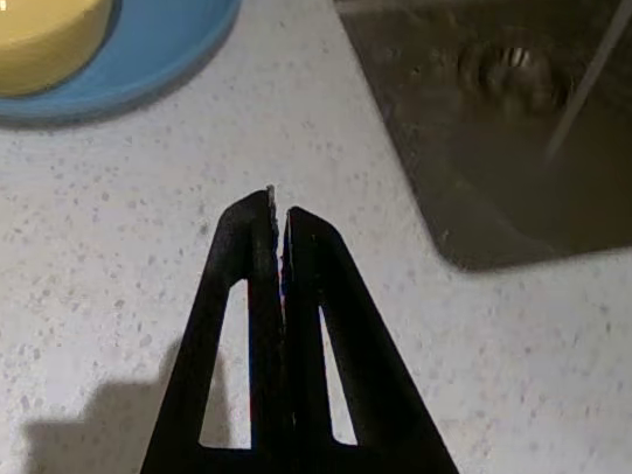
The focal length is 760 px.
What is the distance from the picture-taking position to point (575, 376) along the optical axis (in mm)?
308

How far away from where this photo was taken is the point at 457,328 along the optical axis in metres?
0.310

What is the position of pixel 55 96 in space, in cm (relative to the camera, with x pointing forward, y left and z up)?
(33.5, 11.9, 6.5)

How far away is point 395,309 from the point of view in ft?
1.016

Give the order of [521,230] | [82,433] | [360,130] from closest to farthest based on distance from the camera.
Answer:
[82,433]
[360,130]
[521,230]

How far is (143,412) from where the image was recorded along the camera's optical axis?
0.888ft

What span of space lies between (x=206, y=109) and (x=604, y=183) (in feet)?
1.333

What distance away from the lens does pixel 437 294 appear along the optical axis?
0.316 meters

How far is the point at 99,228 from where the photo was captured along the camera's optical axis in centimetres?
30.6

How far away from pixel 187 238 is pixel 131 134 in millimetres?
59

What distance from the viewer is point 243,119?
0.346 meters

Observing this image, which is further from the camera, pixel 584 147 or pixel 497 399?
pixel 584 147

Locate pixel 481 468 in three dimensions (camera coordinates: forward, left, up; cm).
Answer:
(28.2, -5.8, -8.3)

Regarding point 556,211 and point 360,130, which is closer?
point 360,130

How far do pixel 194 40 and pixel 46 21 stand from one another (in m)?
0.075

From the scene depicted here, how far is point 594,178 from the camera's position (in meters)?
0.645

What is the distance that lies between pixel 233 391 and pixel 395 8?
51.9 cm

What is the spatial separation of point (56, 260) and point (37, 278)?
0.034 ft

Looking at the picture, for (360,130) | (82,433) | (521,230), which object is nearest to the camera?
(82,433)

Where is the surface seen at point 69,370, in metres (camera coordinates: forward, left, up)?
(0.273, 0.092, -0.050)

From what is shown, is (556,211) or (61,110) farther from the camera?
(556,211)

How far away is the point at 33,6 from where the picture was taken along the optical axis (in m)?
0.360

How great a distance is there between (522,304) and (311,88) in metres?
0.135
